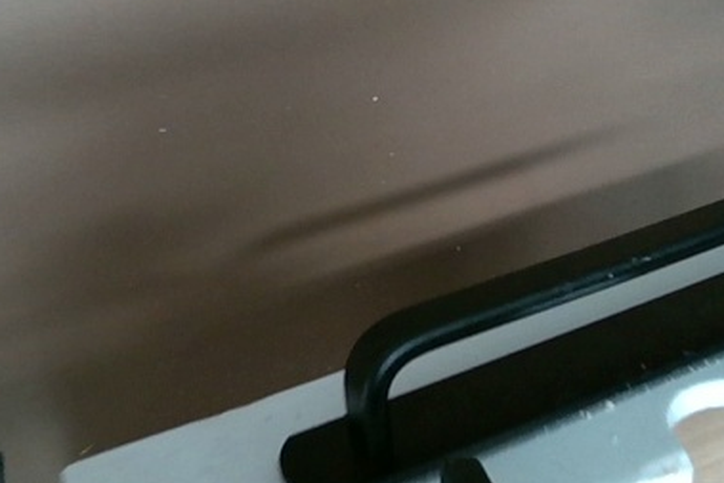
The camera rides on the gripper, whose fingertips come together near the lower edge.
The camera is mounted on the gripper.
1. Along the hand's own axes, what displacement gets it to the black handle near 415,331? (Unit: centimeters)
4.8 cm to the right / 2.4 cm up / 3.0 cm forward
